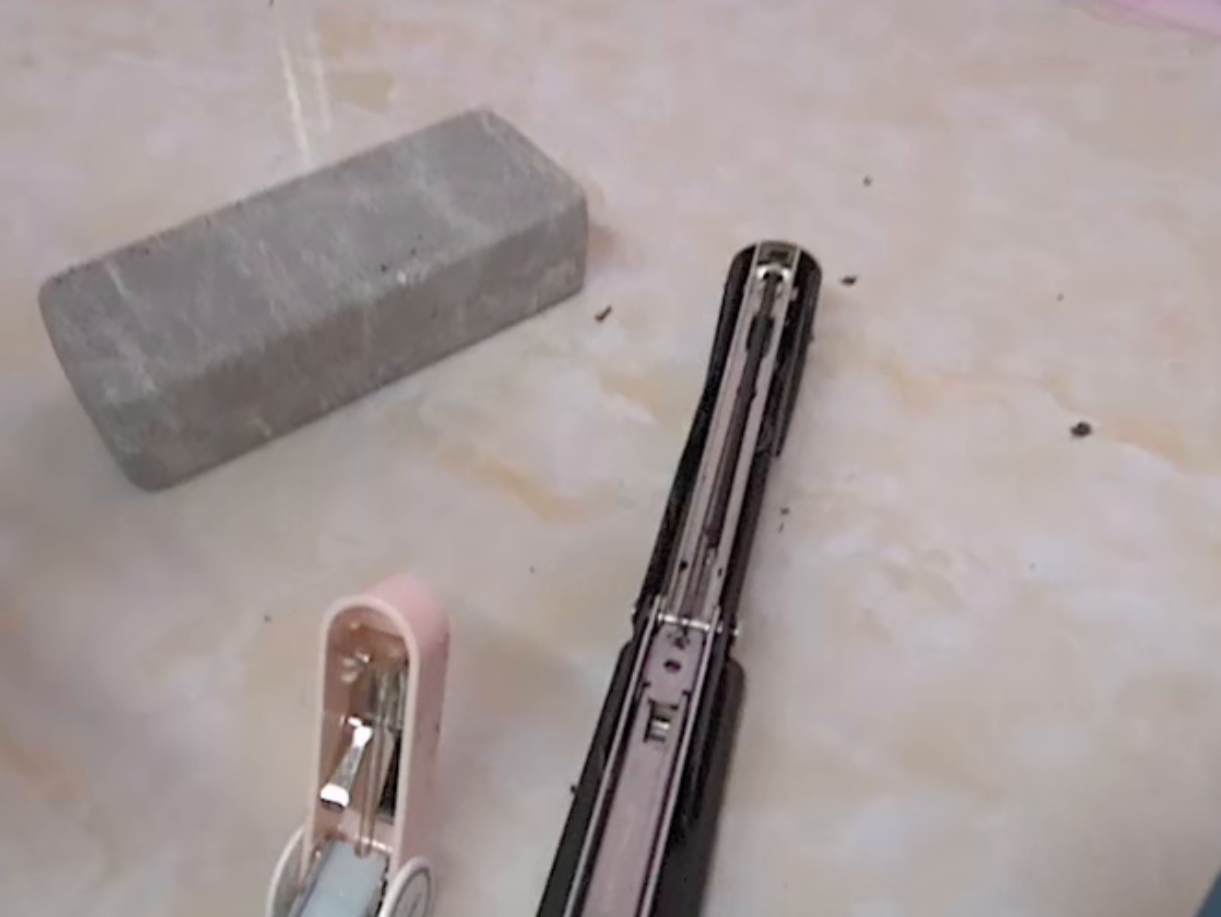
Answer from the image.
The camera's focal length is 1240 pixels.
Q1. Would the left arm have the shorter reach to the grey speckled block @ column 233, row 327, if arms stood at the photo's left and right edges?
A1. yes

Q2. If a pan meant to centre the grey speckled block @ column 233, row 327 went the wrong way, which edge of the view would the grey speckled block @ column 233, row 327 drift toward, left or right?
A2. left

